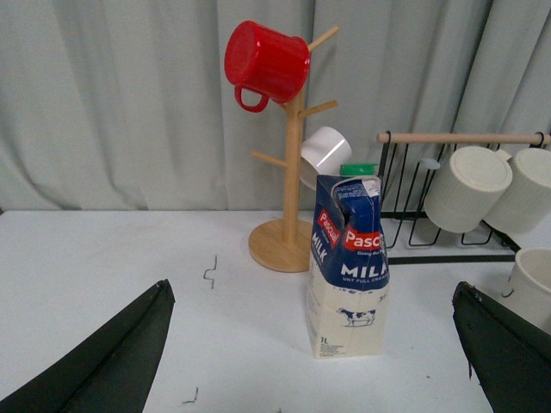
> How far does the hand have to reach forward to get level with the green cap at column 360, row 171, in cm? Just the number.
19.4
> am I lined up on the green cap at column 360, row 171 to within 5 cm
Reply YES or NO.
NO.
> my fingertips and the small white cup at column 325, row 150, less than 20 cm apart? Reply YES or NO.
NO.
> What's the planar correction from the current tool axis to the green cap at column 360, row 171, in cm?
right: 6.4, down: 4.8
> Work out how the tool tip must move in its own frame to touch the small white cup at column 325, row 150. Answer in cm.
right: 6.0, down: 9.1, forward: 36.7
